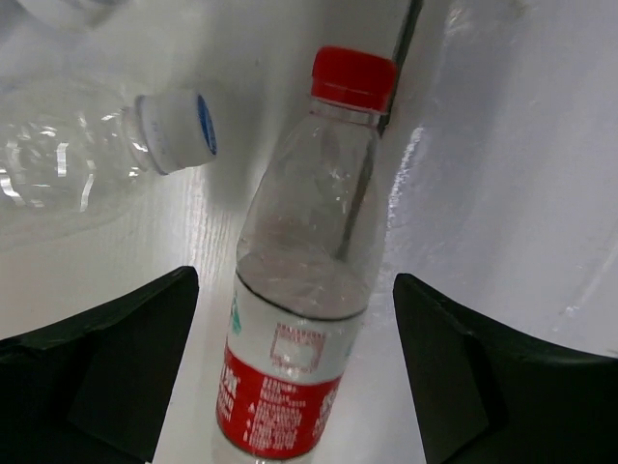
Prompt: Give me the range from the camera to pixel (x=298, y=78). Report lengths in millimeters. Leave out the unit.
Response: 176

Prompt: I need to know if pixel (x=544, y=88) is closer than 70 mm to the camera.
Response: no

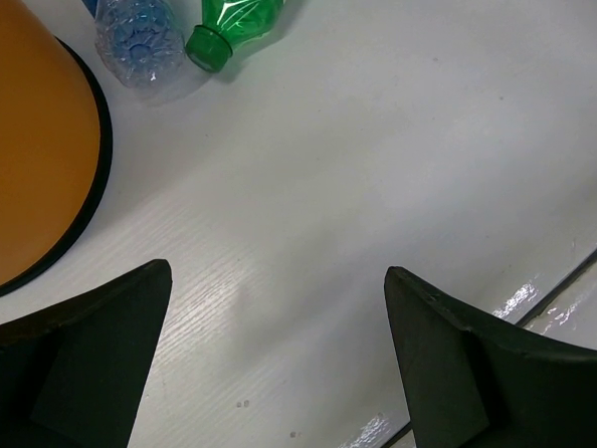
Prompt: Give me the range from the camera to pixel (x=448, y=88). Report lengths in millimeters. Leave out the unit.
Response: 322

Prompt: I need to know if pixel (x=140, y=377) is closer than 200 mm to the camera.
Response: yes

